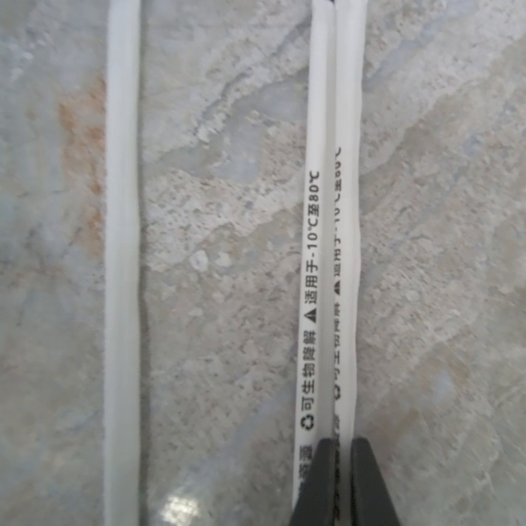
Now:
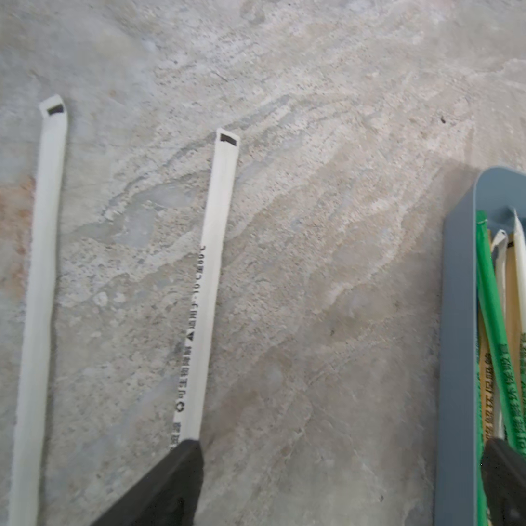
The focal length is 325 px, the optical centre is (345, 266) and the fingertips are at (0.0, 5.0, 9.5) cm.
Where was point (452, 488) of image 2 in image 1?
out of view
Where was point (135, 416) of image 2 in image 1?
[252, 434]
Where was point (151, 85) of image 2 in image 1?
out of view
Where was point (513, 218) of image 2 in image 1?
out of view
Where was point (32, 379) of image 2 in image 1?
[119, 376]
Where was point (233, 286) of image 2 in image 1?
[379, 246]
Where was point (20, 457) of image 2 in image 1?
[112, 482]
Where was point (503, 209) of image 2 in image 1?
out of view
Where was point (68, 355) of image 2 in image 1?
[163, 340]
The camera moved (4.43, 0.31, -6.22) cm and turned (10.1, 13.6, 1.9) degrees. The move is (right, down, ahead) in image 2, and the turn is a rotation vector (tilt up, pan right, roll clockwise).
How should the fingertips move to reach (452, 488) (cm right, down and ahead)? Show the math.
Same point in image 1: out of view, so can't triangulate
Estimated depth ≈ 15.3 cm
Right of the camera ≈ 5.0 cm
Down from the camera ≈ 9.8 cm
Offset = (right, down, depth) - fingertips = (5.0, 9.8, 15.3) - (0.0, 5.0, 9.5) = (5.0, 4.8, 5.8) cm
Between the fingers? no
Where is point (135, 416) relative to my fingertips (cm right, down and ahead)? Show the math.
Same point in image 1: (252, 434)
Lens distortion: small
Corrected for the turn = (252, 434) rotated by (-10.1, -13.6, -1.9) degrees = (150, 546)
Disparity in y = 546 - 416 = 130 px
Pixels from centre = 546 - 266 = 280 px
Depth = (focal length * move down - pixels from centre * move ahead) / disparity = (325 * 0.31 - 280 * (-6.22)) / 130 = (100.75 - (-1741.6)) / 130 = 1842.35 / 130 = 14.2 cm
Right of the camera ≈ -9.2 cm
Down from the camera ≈ 6.2 cm
Offset = (right, down, depth) - fingertips = (-9.2, 6.2, 14.2) - (0.0, 5.0, 9.5) = (-9.2, 1.2, 4.7) cm
Between the fingers? no
